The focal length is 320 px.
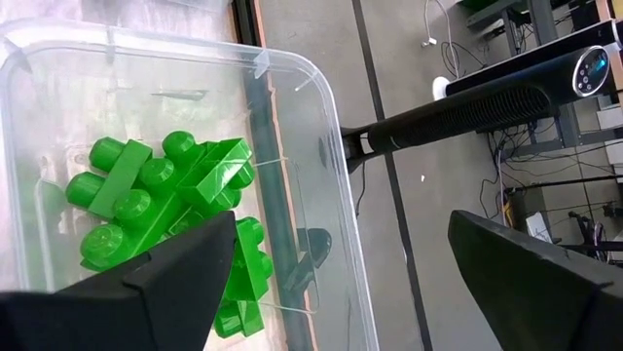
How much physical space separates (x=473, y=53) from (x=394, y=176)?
5.506 ft

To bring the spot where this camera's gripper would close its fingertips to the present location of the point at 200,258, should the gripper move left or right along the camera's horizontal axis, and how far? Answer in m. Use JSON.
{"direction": "left", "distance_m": 0.038}

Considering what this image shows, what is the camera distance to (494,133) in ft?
8.127

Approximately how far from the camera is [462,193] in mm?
2164

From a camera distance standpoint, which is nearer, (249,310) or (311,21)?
(249,310)

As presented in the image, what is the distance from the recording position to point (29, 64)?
0.440ft

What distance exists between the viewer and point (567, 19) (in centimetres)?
224.9

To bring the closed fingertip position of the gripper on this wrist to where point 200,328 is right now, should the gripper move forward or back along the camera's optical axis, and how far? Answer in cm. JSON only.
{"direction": "back", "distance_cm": 2.6}

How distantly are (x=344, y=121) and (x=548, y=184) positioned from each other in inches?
89.79

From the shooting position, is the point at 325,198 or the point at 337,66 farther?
the point at 337,66

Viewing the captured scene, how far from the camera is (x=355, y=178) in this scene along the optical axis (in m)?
1.602

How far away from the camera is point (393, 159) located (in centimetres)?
179.7

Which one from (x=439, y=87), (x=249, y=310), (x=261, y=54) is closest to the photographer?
(x=261, y=54)

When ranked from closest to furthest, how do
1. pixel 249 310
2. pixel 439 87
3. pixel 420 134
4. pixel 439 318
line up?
pixel 249 310 → pixel 420 134 → pixel 439 318 → pixel 439 87

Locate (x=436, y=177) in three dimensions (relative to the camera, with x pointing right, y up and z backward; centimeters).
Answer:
(82.6, -0.2, -201.5)

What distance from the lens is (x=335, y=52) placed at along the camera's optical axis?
171.2 centimetres

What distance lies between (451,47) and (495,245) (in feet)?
9.251

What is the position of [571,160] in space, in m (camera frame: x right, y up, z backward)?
(2.675, 0.173, -3.161)

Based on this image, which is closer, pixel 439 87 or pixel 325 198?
pixel 325 198

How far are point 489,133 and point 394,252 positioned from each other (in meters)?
1.463

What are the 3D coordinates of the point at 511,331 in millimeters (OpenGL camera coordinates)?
(51, -38, -78)

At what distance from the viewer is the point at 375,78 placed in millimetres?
1874

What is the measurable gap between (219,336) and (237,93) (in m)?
0.229

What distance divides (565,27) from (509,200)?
1313 mm

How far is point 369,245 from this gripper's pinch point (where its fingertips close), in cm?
154.8

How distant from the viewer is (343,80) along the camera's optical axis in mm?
1711

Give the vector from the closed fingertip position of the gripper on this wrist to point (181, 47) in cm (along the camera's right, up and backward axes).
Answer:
(-7.8, 8.9, -6.0)
